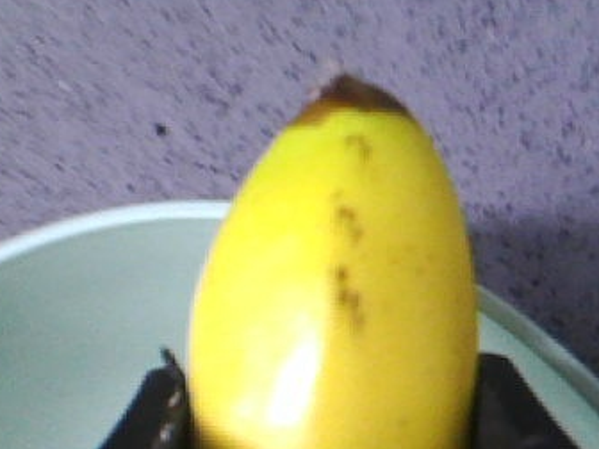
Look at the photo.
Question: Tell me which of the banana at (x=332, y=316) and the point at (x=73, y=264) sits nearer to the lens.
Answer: The banana at (x=332, y=316).

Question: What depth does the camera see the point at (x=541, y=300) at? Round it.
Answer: Roughly 0.24 metres.

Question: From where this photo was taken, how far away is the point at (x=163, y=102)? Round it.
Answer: Roughly 0.30 metres.

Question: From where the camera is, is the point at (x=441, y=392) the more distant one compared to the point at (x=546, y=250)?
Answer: No.

